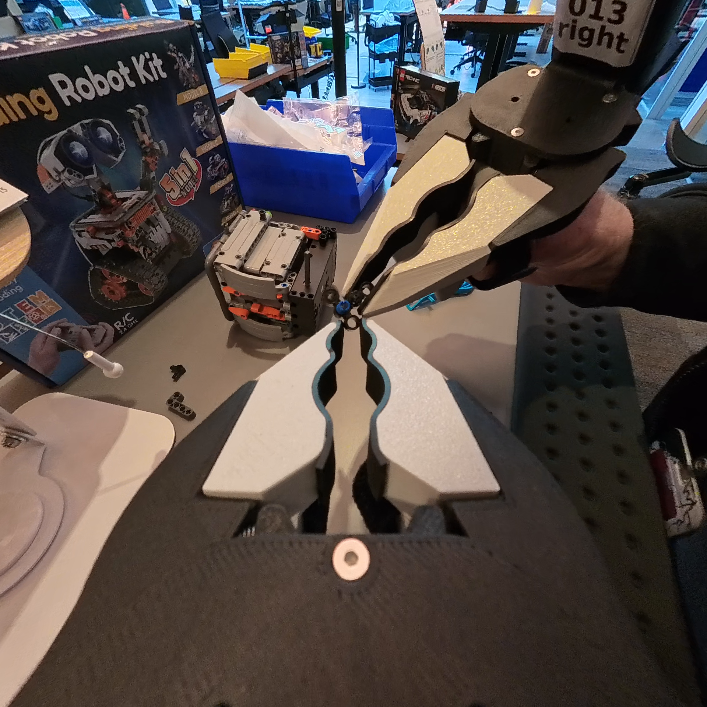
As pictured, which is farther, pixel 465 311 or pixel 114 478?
pixel 465 311

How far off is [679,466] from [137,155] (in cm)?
52.3

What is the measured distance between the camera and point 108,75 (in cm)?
24.8

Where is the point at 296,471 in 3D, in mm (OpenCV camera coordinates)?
(-13, 27, 67)

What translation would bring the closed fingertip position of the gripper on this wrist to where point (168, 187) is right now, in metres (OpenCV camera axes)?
(-0.203, -0.166, 0.173)

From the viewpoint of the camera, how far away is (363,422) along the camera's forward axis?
0.273 m

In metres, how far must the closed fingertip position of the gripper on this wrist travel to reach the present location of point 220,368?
0.217

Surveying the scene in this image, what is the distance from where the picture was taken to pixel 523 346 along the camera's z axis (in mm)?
308

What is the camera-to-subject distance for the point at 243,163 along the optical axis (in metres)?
0.452

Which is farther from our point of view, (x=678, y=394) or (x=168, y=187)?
(x=168, y=187)

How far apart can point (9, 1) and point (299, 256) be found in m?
6.854

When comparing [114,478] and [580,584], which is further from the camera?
[114,478]

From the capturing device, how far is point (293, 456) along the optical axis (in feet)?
0.232

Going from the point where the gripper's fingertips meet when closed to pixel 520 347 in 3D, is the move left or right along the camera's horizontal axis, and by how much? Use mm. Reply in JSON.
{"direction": "right", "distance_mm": 175}

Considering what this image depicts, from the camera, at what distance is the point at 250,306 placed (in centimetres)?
31.7

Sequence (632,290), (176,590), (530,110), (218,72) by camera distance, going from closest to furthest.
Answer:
1. (176,590)
2. (530,110)
3. (632,290)
4. (218,72)

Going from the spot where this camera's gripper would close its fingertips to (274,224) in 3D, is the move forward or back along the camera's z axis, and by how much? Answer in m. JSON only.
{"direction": "forward", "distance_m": 0.170}

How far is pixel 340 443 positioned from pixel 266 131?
1.412 ft

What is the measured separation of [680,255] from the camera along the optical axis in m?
0.203

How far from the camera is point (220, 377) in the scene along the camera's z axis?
1.003ft

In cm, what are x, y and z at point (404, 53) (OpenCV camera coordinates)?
(69.1, -409.2, 404.7)

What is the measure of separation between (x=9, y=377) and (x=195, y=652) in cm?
43.6

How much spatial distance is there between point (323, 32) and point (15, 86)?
14.064 feet

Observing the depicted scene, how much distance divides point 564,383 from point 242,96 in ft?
1.635

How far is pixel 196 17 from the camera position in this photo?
354.4 cm

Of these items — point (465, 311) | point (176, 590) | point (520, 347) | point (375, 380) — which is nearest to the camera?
point (176, 590)

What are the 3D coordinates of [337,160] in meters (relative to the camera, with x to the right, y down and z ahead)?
(-0.022, -0.259, 0.398)
